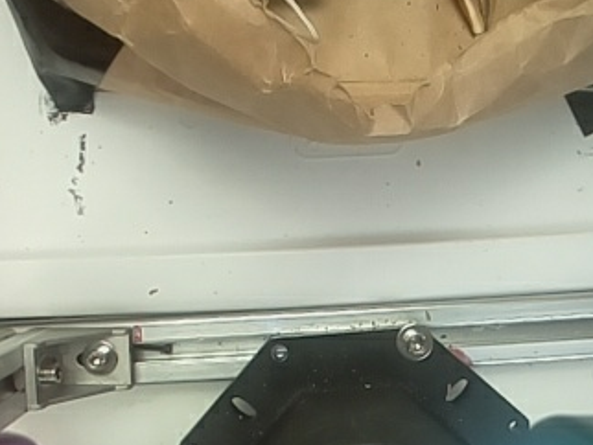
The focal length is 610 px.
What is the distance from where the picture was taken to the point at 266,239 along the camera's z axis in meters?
0.267

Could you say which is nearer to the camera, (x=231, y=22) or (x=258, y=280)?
(x=231, y=22)

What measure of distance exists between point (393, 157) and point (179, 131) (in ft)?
0.312

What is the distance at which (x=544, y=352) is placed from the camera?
26.4 centimetres

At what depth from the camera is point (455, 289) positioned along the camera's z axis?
0.265m

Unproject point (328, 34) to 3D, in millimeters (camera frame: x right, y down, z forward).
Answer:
(14, -83, 273)

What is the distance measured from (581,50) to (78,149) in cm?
20.3

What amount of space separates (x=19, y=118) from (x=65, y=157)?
29mm

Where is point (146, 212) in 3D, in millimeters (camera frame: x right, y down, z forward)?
(-66, -5, 268)

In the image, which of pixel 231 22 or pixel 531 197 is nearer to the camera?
pixel 231 22

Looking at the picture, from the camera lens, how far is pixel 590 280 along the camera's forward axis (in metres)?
0.266

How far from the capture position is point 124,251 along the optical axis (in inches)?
10.50

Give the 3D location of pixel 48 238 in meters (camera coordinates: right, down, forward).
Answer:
(-0.111, 0.007, 0.267)

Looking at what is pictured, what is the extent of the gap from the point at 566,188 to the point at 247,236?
141mm

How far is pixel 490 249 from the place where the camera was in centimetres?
26.7

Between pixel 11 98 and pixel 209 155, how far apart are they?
9.5 cm

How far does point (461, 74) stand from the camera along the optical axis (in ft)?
0.548

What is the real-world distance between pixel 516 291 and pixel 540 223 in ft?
0.104

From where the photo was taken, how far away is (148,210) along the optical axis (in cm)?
26.8

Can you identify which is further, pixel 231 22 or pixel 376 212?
pixel 376 212

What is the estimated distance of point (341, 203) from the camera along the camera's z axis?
0.884 ft
